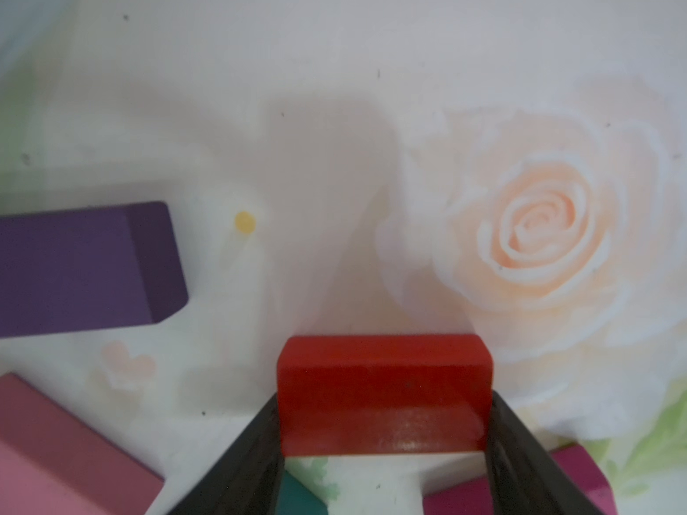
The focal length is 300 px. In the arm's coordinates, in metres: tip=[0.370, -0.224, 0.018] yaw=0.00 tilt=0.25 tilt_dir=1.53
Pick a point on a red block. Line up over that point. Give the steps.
Red block: at (384, 367)
Where the gripper would land: (388, 410)
Offset right in the image ~ -0.001 m
Offset up in the image ~ 0.021 m
Image right, in the arm's axes = (cos(yaw), sin(yaw)) = (cos(0.00), sin(0.00)) = (1.000, 0.000)
Image up, in the arm's axes = (-sin(yaw), cos(yaw)) = (0.000, 1.000)
Move = offset right * image right + offset up * image up = -0.001 * (1.000, 0.000) + 0.021 * (0.000, 1.000) = (-0.001, 0.021) m
Goal = tip + move = (0.370, -0.224) + (-0.001, 0.021) = (0.369, -0.203) m
Distance to move = sqrt((-0.001)**2 + 0.021**2) = 0.021 m
Lined up before the move (within 0.02 m)? 0.021 >= 0.02, so no
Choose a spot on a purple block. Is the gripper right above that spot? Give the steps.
Purple block: at (71, 266)
Where the gripper would land: (388, 410)
Offset right in the image ~ -0.080 m
Offset up in the image ~ 0.048 m
Image right, in the arm's axes = (cos(yaw), sin(yaw)) = (cos(0.00), sin(0.00)) = (1.000, 0.000)
Image up, in the arm's axes = (-sin(yaw), cos(yaw)) = (0.000, 1.000)
Move = offset right * image right + offset up * image up = -0.080 * (1.000, 0.000) + 0.048 * (0.000, 1.000) = (-0.080, 0.048) m
Goal = tip + move = (0.370, -0.224) + (-0.080, 0.048) = (0.290, -0.176) m
Distance to move = sqrt((-0.080)**2 + 0.048**2) = 0.093 m
Lined up (within 0.02 m)? 0.093 >= 0.02, so no
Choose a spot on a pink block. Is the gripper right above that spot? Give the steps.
Pink block: at (43, 448)
Where the gripper would land: (388, 410)
Offset right in the image ~ -0.102 m
Offset up in the image ~ -0.005 m
Image right, in the arm's axes = (cos(yaw), sin(yaw)) = (cos(0.00), sin(0.00)) = (1.000, 0.000)
Image up, in the arm's axes = (-sin(yaw), cos(yaw)) = (0.000, 1.000)
Move = offset right * image right + offset up * image up = -0.102 * (1.000, 0.000) + (-0.005) * (0.000, 1.000) = (-0.102, -0.005) m
Goal = tip + move = (0.370, -0.224) + (-0.102, -0.005) = (0.268, -0.229) m
Distance to move = sqrt((-0.102)**2 + (-0.005)**2) = 0.102 m
Lined up (within 0.02 m)? 0.102 >= 0.02, so no
